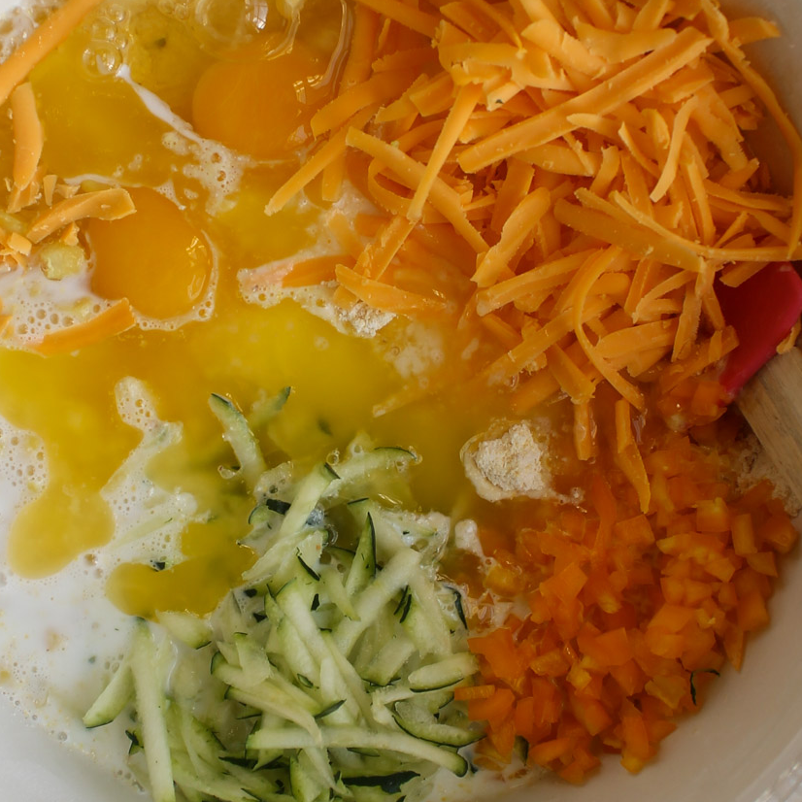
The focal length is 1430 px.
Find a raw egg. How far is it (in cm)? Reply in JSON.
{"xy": [259, 100], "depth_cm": 37.9}
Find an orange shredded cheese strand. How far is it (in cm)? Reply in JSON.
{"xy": [41, 42], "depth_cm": 37.1}
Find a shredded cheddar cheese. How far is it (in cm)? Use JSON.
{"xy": [561, 164], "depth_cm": 34.8}
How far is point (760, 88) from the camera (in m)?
0.348
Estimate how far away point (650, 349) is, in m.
0.362
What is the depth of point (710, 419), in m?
0.374
